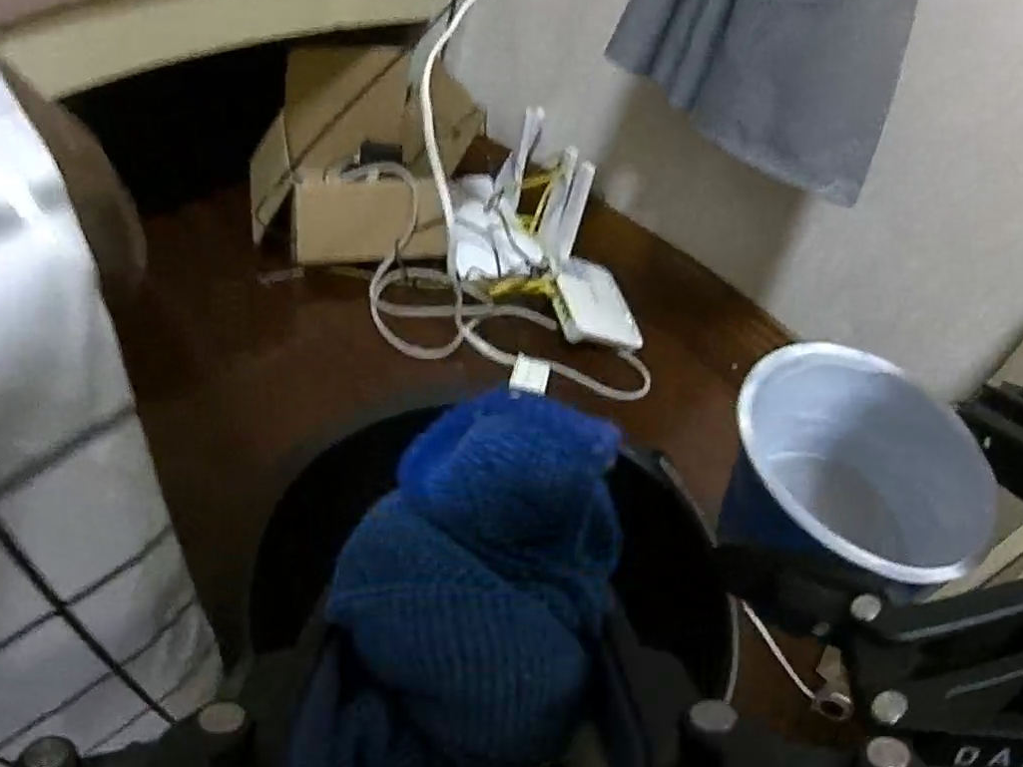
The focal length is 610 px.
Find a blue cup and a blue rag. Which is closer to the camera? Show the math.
Blue cup: pixel (856, 467), depth ~ 17.5 cm
Blue rag: pixel (468, 597), depth ~ 9.4 cm
Depths: 9.4 < 17.5
Closer to the camera: blue rag
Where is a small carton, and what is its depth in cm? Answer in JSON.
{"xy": [345, 98], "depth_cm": 79.3}
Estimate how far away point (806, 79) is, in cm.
40.4
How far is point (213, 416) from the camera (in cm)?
57.1
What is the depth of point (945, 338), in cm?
57.2
